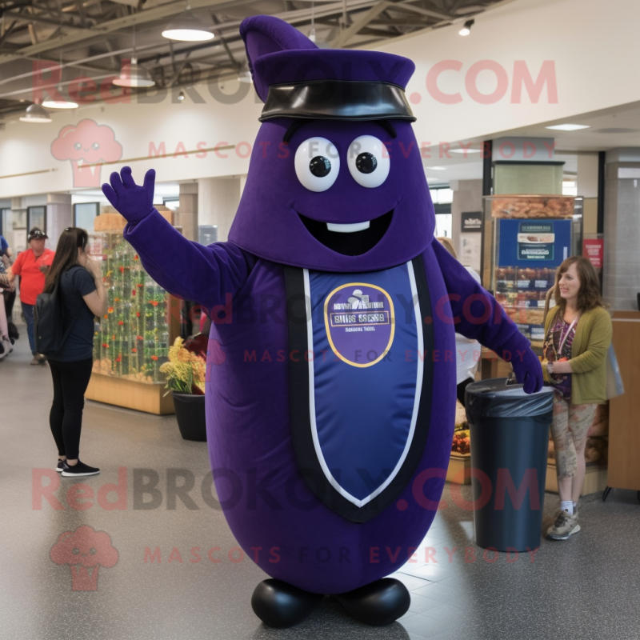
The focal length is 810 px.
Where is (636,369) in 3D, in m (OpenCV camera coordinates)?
(1.86, 0.29, 4.77)

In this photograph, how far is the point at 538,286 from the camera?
27.7 feet

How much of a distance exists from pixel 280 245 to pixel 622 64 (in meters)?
4.90

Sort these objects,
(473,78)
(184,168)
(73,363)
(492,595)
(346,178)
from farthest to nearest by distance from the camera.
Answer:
(184,168), (473,78), (73,363), (492,595), (346,178)

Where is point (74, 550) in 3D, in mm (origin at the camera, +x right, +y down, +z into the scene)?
(-1222, 1147, 4043)

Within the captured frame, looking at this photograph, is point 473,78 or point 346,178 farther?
point 473,78

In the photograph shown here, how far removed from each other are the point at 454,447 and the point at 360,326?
2678 millimetres

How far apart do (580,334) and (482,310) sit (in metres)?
1.25

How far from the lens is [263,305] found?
2838 mm

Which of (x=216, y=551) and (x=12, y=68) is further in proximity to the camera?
(x=12, y=68)

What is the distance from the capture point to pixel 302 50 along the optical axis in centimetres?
279

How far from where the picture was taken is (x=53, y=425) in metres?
5.41

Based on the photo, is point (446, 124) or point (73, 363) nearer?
point (73, 363)

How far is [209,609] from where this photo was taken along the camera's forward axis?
3361 mm

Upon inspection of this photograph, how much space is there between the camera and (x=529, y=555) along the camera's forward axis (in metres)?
4.01

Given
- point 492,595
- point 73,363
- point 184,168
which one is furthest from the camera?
point 184,168

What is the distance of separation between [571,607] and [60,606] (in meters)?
2.14

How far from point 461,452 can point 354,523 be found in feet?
8.28

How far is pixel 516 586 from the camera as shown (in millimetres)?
3629

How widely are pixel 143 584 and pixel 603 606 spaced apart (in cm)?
199

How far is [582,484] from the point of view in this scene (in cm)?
487

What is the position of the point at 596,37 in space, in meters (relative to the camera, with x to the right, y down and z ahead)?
(2.32, -2.37, 6.79)

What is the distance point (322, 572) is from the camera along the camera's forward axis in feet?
9.49
